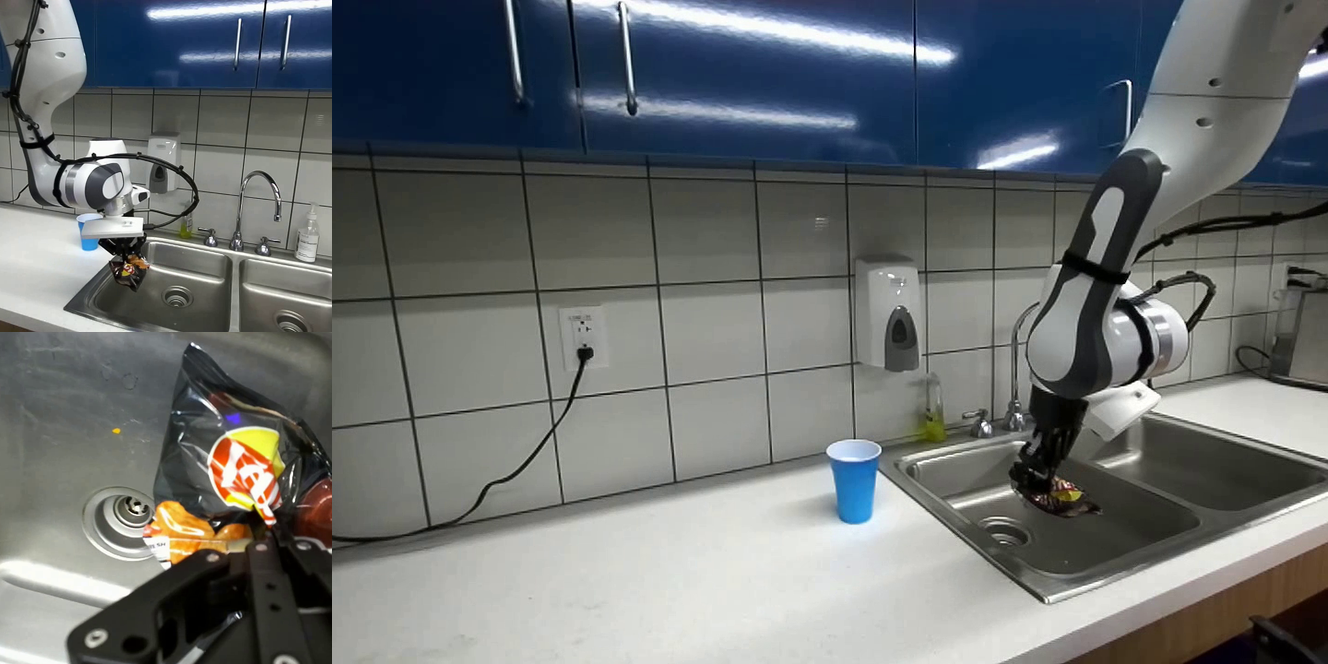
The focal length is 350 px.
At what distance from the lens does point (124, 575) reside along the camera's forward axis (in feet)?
1.669

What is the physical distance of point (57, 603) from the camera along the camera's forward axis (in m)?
0.507

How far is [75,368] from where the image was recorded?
1.178ft

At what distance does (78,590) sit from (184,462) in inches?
16.18

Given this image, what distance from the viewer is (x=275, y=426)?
142 millimetres

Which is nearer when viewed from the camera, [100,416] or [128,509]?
[100,416]

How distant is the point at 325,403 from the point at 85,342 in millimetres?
231

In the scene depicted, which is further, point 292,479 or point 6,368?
point 6,368

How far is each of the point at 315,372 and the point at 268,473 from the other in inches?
8.23

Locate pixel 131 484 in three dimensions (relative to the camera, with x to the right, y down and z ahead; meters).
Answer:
(-0.040, -0.017, 0.427)

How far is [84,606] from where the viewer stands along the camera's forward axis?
0.509m

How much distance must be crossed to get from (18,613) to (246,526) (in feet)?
1.407

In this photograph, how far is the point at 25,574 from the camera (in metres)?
0.517

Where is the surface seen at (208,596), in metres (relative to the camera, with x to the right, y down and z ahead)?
(0.014, 0.032, 0.114)

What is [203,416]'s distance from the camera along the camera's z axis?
6.01 inches

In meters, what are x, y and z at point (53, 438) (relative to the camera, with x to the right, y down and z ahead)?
(-0.127, -0.068, 0.410)

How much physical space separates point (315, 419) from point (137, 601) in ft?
0.890

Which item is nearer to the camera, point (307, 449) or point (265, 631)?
point (265, 631)

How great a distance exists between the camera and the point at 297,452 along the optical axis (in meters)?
0.145

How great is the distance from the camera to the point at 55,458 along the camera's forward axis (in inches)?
16.72

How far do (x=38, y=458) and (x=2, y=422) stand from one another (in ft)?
0.174

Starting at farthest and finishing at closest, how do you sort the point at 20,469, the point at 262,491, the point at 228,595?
the point at 20,469 > the point at 262,491 > the point at 228,595

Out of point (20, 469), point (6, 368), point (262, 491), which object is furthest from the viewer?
point (20, 469)
